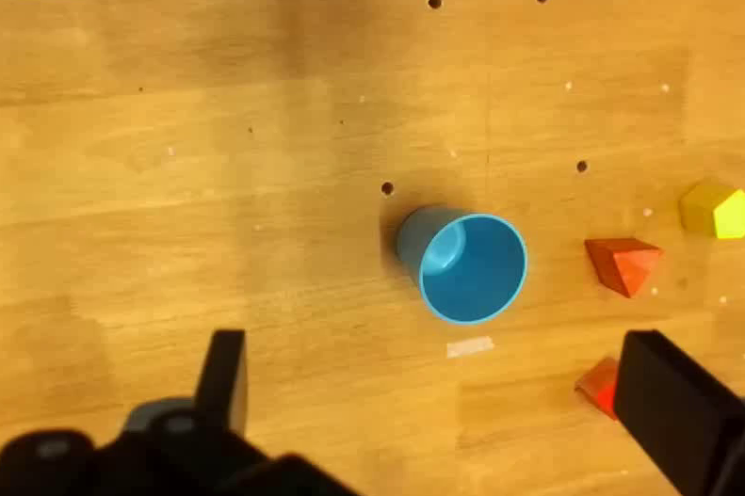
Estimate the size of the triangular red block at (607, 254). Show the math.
Real span ~ 5.6 cm
Edge pixels: (584, 242), (649, 276)
Span in pixels = sqrt((649 - 584)**2 + (276 - 242)**2) = 73 px
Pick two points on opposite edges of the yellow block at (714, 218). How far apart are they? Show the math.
Real span ~ 4.3 cm
Edge pixels: (710, 238), (724, 184)
Span in pixels = sqrt((724 - 710)**2 + (238 - 184)**2) = 56 px
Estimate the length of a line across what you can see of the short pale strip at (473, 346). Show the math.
Real span ~ 3.9 cm
Edge pixels: (446, 352), (493, 342)
Span in pixels = sqrt((493 - 446)**2 + (352 - 342)**2) = 48 px
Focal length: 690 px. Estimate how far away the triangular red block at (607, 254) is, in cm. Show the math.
Depth = focal length * real span / span in pixels = 690 * 5.6 / 73 = 52.9 cm
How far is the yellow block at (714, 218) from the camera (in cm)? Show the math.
Depth = focal length * real span / span in pixels = 690 * 4.3 / 56 = 53.0 cm
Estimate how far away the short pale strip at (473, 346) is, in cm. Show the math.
Depth = focal length * real span / span in pixels = 690 * 3.9 / 48 = 56.1 cm
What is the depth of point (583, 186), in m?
0.54
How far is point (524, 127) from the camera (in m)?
0.52
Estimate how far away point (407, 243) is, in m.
0.50
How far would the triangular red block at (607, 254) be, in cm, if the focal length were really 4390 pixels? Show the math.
Depth = focal length * real span / span in pixels = 4390 * 5.6 / 73 = 336.8 cm
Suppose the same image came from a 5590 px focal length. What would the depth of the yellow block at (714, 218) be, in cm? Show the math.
Depth = focal length * real span / span in pixels = 5590 * 4.3 / 56 = 429.2 cm
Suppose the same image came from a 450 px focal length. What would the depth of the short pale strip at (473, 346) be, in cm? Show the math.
Depth = focal length * real span / span in pixels = 450 * 3.9 / 48 = 36.6 cm
